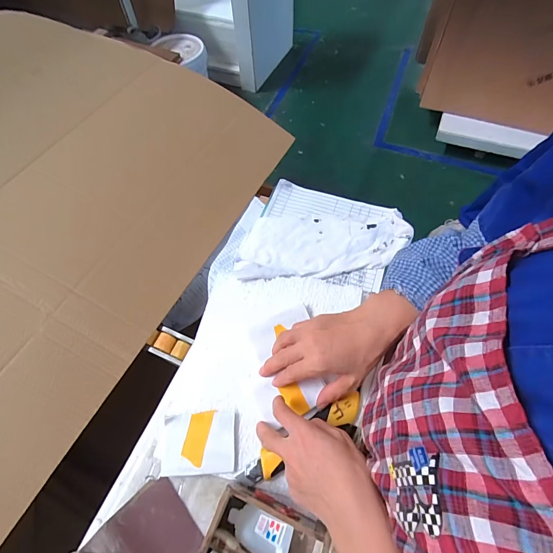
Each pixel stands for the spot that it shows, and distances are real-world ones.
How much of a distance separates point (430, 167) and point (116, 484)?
1913 mm

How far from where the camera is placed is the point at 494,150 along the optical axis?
5.542ft

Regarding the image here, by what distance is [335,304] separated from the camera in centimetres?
46.0

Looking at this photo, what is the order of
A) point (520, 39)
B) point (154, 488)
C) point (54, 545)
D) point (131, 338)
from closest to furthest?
1. point (154, 488)
2. point (131, 338)
3. point (54, 545)
4. point (520, 39)

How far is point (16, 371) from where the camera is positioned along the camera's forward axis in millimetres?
449

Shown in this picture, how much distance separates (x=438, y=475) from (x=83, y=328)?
0.470 metres

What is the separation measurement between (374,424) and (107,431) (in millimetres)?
893

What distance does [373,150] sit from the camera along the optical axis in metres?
1.803

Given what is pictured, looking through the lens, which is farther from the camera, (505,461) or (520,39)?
(520,39)

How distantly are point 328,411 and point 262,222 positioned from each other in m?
0.303

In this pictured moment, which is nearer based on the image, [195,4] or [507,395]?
[507,395]

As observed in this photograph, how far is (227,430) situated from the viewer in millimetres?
407

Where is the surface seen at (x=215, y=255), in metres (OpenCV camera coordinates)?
(-0.108, -0.037, 0.600)

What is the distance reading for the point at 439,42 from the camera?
1.546 m

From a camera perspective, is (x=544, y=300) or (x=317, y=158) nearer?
(x=544, y=300)

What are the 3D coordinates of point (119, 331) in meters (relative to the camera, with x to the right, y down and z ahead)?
(-0.230, 0.080, 0.500)

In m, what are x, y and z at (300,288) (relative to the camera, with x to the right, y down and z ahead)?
(0.033, 0.016, 0.470)

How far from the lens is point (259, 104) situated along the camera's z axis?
2.149 metres

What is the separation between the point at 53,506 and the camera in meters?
0.808

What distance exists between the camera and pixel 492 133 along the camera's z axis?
5.545 ft

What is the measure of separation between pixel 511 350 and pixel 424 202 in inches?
64.15

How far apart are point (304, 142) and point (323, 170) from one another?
20.3 centimetres

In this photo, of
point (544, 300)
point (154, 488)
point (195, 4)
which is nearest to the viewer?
point (544, 300)
